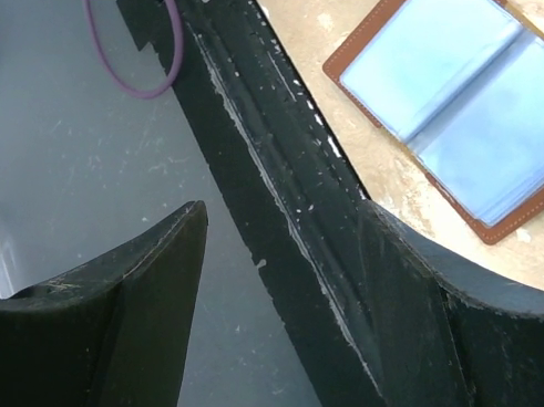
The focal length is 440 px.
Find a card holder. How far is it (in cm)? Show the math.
Location: (502, 118)
Opposite edges: (421, 166), (539, 33)
Size in the image = √((539 - 421)² + (166 - 33)²) = 178 px
Real size ≈ 9.9 cm
Depth = focal length × real size / size in the image = 440 × 9.9 / 178 = 24.5 cm
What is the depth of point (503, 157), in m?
0.246
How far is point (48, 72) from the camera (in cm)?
51.0
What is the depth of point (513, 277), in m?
0.255
